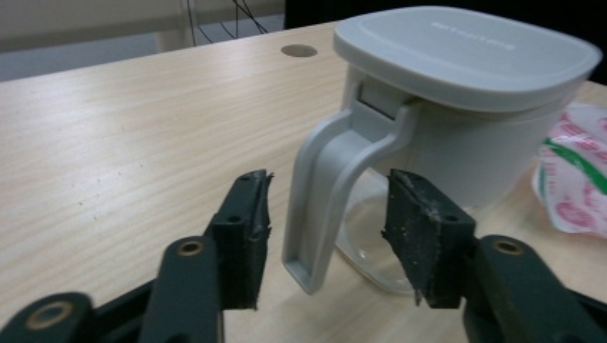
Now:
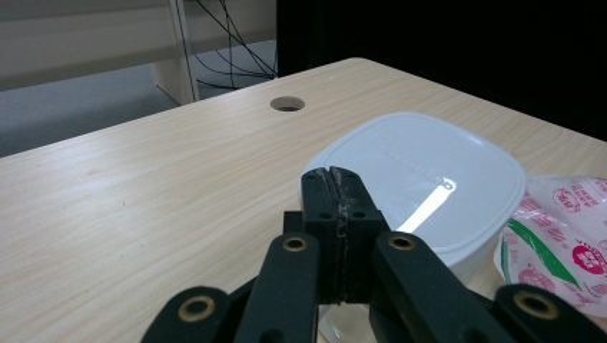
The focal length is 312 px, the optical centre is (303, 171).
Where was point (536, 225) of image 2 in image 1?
[581, 148]
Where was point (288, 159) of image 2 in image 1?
[300, 97]
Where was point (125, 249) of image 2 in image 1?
[123, 167]
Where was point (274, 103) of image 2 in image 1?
[284, 50]
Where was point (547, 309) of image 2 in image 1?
on the gripper
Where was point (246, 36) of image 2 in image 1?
[255, 9]
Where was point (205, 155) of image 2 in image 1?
[211, 89]
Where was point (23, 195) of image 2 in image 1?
[14, 115]
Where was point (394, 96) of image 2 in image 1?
hidden
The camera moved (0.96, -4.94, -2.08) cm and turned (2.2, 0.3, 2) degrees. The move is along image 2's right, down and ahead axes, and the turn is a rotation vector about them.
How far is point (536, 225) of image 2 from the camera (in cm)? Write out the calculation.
Same point in image 1: (581, 148)
Lens distortion: small
Corrected for the turn = (581, 148) rotated by (-2.2, -0.3, -2) degrees = (577, 151)
Disparity in y = 151 - 225 = -74 px
Pixels from centre = 151 - 171 = -20 px
Depth = (focal length · move down - pixels from centre · move ahead) / disparity = (312 · (-4.94) - (-20) · (-2.08)) / (-74) = (-1541.28 - 41.6) / (-74) = -1582.88 / (-74) = 21.4 cm
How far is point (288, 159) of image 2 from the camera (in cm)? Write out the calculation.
Same point in image 1: (300, 97)
Lens distortion: small
Corrected for the turn = (300, 97) rotated by (-2.2, -0.3, -2) degrees = (296, 110)
Disparity in y = 110 - 159 = -49 px
Pixels from centre = 110 - 171 = -61 px
Depth = (focal length · move down - pixels from centre · move ahead) / disparity = (312 · (-4.94) - (-61) · (-2.08)) / (-49) = (-1541.28 - 126.88) / (-49) = -1668.16 / (-49) = 34.0 cm
